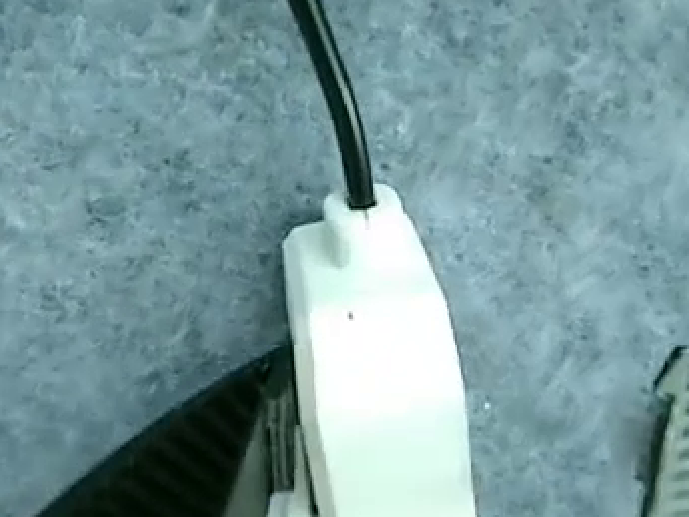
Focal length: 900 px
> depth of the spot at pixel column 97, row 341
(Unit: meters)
0.138 m.
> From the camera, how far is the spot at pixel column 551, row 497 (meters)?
0.153 m.
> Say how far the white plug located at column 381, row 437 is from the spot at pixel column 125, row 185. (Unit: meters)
0.051 m.
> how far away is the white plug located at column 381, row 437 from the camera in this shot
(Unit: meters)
0.111 m.
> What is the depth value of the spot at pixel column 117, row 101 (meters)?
0.123 m.
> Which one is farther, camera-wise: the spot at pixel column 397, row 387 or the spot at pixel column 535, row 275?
The spot at pixel column 535, row 275.
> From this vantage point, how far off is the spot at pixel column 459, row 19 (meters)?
0.120 m.
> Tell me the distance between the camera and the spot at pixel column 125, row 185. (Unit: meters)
0.128 m.
